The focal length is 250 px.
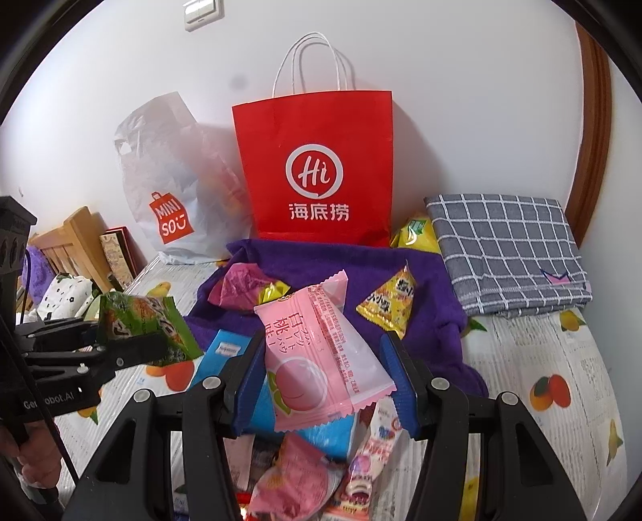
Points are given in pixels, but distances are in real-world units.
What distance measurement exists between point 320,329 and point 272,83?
43.4cm

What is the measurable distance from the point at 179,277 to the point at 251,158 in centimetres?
26.1

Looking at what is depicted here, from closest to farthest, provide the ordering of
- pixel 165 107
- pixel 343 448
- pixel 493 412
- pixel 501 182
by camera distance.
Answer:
pixel 493 412, pixel 343 448, pixel 165 107, pixel 501 182

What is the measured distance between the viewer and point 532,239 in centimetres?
34.0

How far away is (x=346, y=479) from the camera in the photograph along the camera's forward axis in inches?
5.83

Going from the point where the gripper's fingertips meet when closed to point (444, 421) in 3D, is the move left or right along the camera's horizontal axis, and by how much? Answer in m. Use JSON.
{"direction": "right", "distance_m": 0.034}

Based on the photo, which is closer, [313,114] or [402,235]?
[313,114]

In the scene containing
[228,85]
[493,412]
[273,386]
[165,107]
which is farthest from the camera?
[228,85]

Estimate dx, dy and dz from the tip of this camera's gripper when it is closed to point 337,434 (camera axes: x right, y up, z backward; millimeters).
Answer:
(7, -84, -26)

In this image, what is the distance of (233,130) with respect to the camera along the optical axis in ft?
1.30

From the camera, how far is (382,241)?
389 mm

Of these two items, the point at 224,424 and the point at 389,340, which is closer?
the point at 224,424

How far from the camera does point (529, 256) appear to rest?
1.074 feet

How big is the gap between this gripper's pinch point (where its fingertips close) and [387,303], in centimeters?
18.0

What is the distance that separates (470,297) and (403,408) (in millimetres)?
265

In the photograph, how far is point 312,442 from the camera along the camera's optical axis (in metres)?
0.15

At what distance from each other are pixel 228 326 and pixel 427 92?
1.598 ft

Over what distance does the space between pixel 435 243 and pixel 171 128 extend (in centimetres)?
45.9

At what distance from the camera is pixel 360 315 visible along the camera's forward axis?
0.32 metres

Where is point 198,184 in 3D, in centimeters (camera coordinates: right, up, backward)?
(-20.4, 14.0, -33.6)

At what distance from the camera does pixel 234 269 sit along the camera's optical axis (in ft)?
1.03

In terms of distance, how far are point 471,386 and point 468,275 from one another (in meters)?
0.16

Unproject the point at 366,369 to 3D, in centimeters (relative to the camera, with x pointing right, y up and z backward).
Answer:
(1.6, -4.0, -9.6)

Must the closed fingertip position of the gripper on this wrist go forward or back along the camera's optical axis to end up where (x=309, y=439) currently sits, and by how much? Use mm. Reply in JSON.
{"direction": "forward", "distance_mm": 25}

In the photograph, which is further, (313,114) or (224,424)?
(313,114)

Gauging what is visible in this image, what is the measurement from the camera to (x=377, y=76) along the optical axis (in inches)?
12.16

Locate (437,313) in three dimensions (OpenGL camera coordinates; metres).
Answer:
(0.139, -0.052, -0.288)
